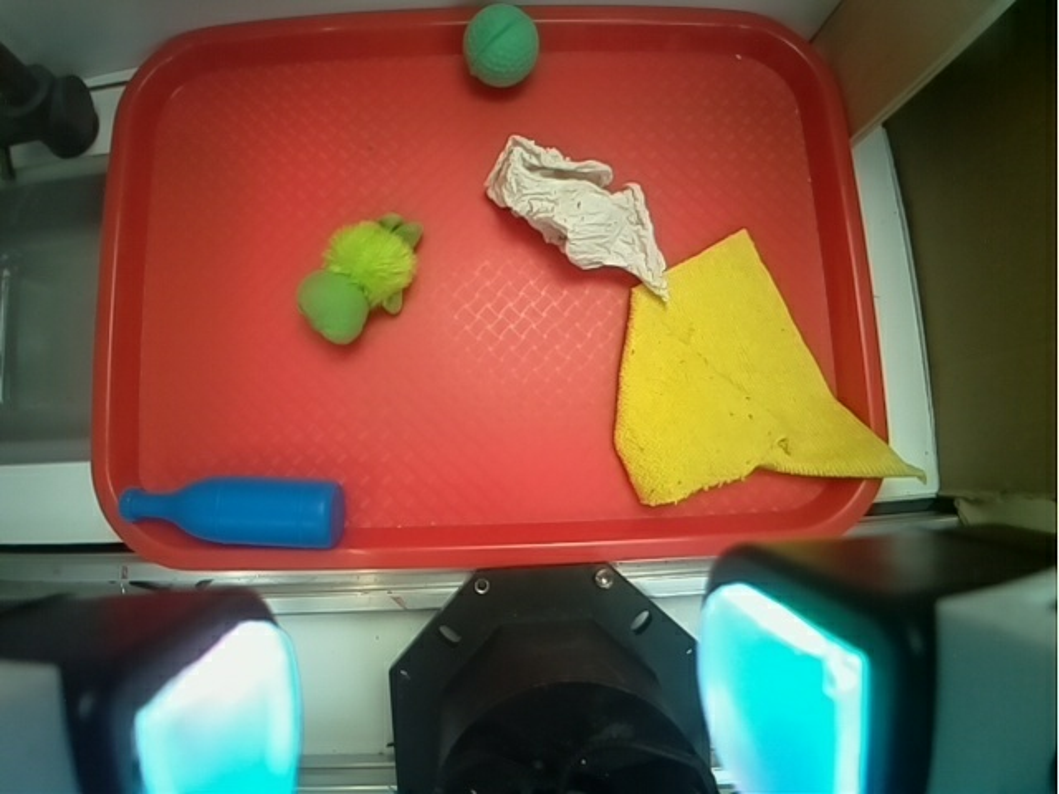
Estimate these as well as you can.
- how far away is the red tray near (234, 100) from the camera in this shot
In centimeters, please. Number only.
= 31.0
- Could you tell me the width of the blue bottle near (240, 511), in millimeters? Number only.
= 33
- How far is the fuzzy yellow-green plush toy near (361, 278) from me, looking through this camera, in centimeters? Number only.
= 27.0
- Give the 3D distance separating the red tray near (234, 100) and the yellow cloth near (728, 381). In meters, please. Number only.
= 0.326
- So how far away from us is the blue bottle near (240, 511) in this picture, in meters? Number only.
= 0.256
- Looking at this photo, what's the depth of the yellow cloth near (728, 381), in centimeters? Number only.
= 28.3
